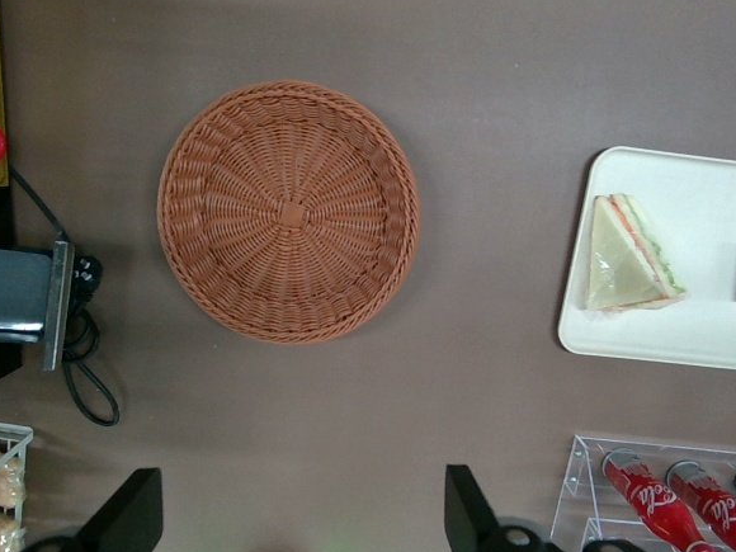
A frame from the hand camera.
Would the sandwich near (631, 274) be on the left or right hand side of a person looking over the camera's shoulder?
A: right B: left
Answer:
A
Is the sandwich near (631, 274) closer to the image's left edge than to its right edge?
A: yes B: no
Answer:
B
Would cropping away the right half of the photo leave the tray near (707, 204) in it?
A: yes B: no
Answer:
B
